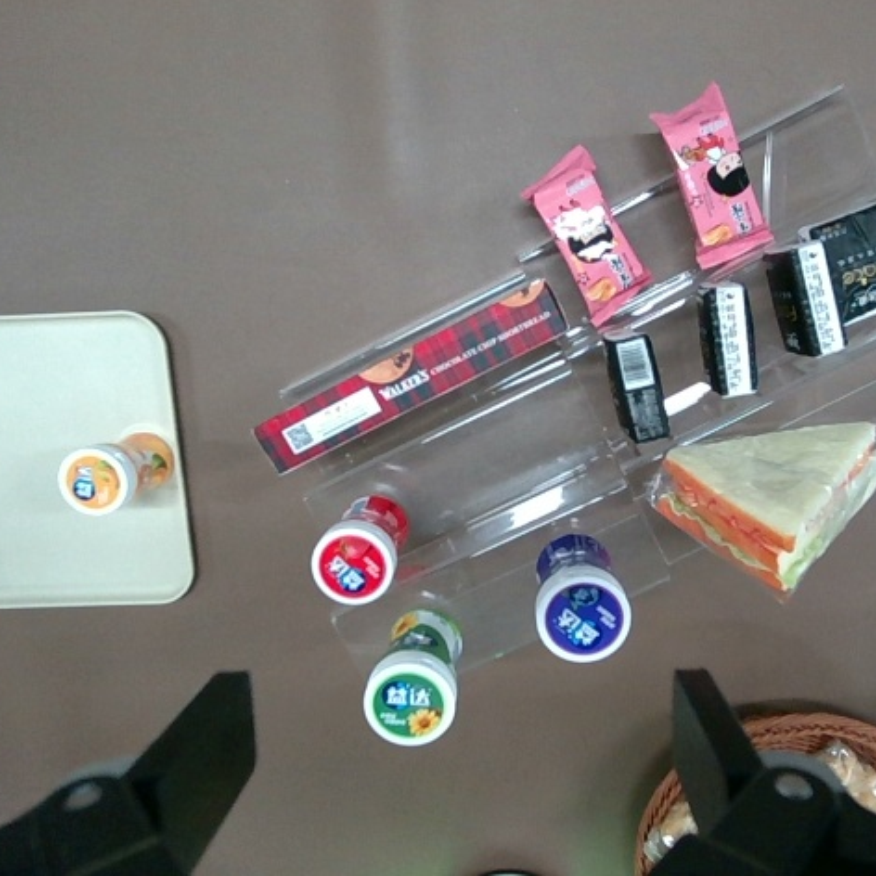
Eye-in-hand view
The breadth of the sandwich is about 11.9 cm.
